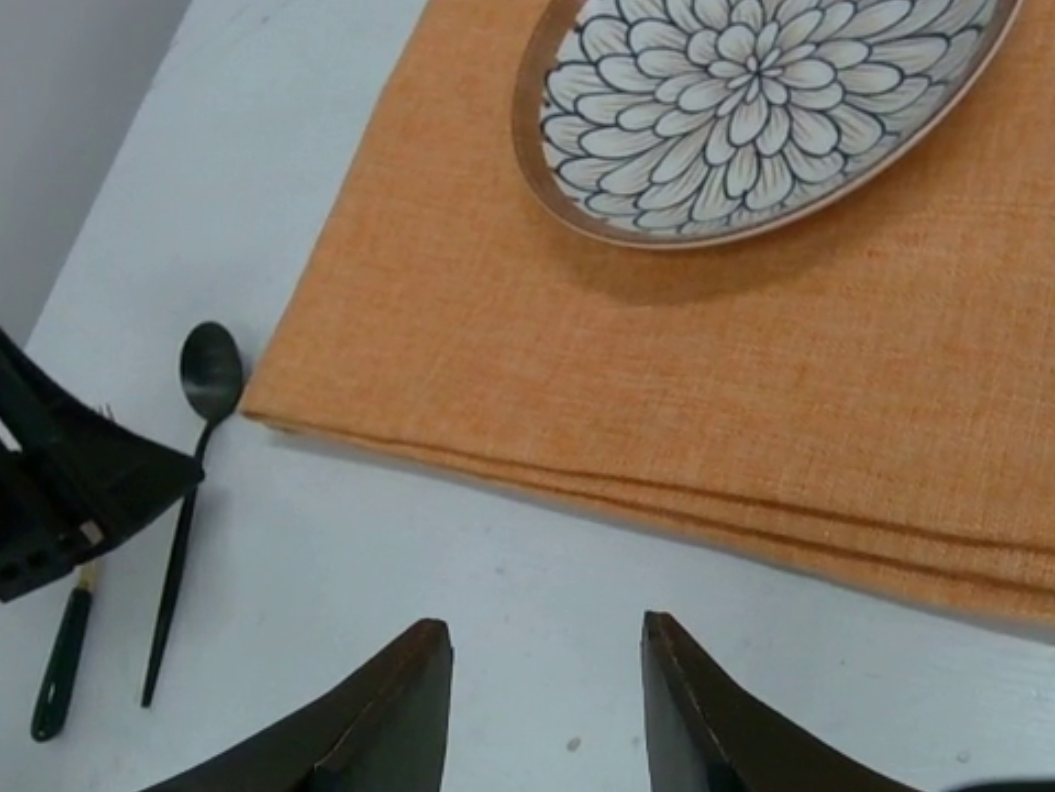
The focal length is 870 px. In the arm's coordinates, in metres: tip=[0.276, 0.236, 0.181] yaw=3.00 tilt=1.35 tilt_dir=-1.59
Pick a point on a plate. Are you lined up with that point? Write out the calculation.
Plate: at (686, 115)
Going straight down, the gripper lands at: (790, 769)
Offset right in the image ~ -0.007 m
Offset up in the image ~ 0.268 m
Image right, in the arm's axes = (cos(yaw), sin(yaw)) = (cos(3.00), sin(3.00)) = (-0.990, 0.141)
Image up, in the arm's axes = (-sin(yaw), cos(yaw)) = (-0.141, -0.990)
Move = offset right * image right + offset up * image up = -0.007 * (-0.990, 0.141) + 0.268 * (-0.141, -0.990) = (-0.031, -0.266) m
Goal = tip + move = (0.276, 0.236) + (-0.031, -0.266) = (0.245, -0.030) m
Length of the move = sqrt((-0.031)**2 + (-0.266)**2) = 0.268 m
Lined up (within 0.02 m)? 0.268 >= 0.02, so no
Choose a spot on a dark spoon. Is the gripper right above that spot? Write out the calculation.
Dark spoon: at (212, 368)
Going straight down, the gripper lands at: (790, 769)
Offset right in the image ~ -0.282 m
Offset up in the image ~ 0.231 m
Image right, in the arm's axes = (cos(yaw), sin(yaw)) = (cos(3.00), sin(3.00)) = (-0.990, 0.141)
Image up, in the arm's axes = (-sin(yaw), cos(yaw)) = (-0.141, -0.990)
Move = offset right * image right + offset up * image up = -0.282 * (-0.990, 0.141) + 0.231 * (-0.141, -0.990) = (0.247, -0.268) m
Goal = tip + move = (0.276, 0.236) + (0.247, -0.268) = (0.523, -0.032) m
Length of the move = sqrt(0.247**2 + (-0.268)**2) = 0.364 m
Lined up (within 0.02 m)? 0.364 >= 0.02, so no
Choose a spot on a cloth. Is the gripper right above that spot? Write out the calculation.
Cloth: at (979, 390)
Going straight down, the gripper lands at: (790, 769)
Offset right in the image ~ 0.076 m
Offset up in the image ~ 0.107 m
Image right, in the arm's axes = (cos(yaw), sin(yaw)) = (cos(3.00), sin(3.00)) = (-0.990, 0.141)
Image up, in the arm's axes = (-sin(yaw), cos(yaw)) = (-0.141, -0.990)
Move = offset right * image right + offset up * image up = 0.076 * (-0.990, 0.141) + 0.107 * (-0.141, -0.990) = (-0.090, -0.095) m
Goal = tip + move = (0.276, 0.236) + (-0.090, -0.095) = (0.186, 0.141) m
Length of the move = sqrt((-0.090)**2 + (-0.095)**2) = 0.131 m
Lined up (within 0.02 m)? 0.131 >= 0.02, so no
